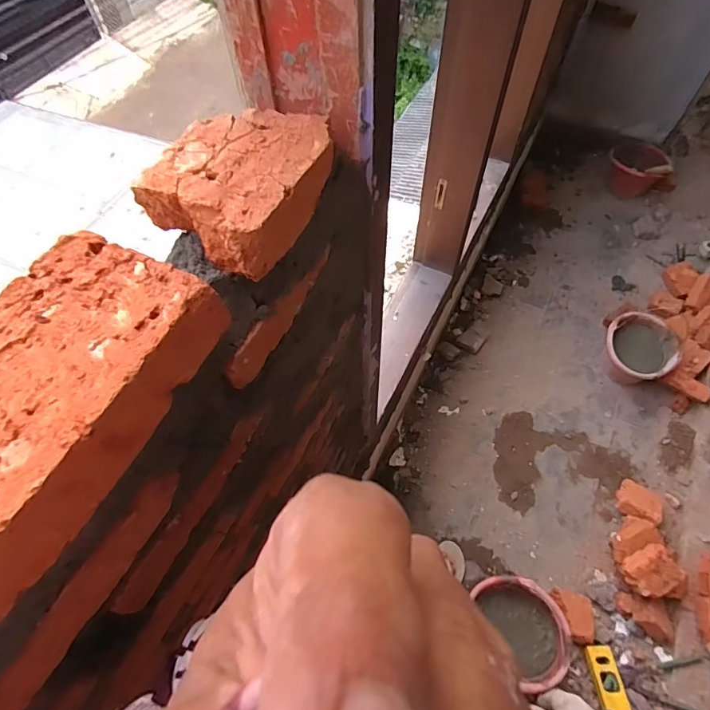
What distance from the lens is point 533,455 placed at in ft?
5.111

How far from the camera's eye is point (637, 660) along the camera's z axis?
1.252m

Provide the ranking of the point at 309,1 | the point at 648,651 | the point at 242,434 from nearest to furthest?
the point at 309,1
the point at 242,434
the point at 648,651

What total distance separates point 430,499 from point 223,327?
137.3 cm

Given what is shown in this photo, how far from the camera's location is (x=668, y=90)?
80.35 inches

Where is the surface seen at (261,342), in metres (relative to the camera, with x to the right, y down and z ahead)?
(-0.073, -0.011, 0.361)

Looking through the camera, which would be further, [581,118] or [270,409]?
[581,118]

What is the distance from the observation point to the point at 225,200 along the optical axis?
296mm

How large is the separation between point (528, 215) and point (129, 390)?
7.218ft

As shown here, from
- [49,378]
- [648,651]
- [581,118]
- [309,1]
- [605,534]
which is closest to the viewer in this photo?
[49,378]

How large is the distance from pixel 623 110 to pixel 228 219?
2670 mm

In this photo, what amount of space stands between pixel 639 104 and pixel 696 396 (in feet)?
5.039

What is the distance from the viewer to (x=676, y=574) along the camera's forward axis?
1257mm

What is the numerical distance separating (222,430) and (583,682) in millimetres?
1379

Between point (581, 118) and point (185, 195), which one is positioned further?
point (581, 118)

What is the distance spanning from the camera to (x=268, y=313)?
0.349m

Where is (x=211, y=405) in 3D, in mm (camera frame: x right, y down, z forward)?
(-103, 36, 335)

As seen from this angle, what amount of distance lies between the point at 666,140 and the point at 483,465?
1.996 m

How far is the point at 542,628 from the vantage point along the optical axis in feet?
3.915

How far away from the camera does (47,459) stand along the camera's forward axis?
0.215m

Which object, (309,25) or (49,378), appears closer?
(49,378)

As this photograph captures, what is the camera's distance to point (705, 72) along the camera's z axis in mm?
1915

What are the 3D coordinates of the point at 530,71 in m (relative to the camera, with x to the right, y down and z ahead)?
(0.523, -0.842, 1.275)
